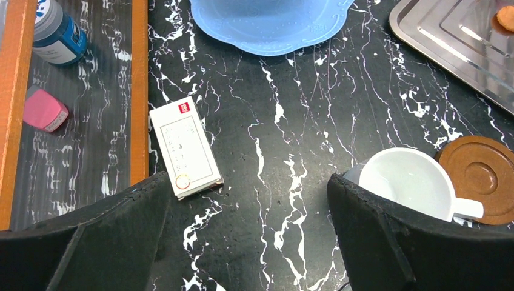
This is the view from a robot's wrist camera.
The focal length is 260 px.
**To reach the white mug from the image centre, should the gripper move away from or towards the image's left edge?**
away from

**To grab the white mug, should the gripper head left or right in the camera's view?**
right

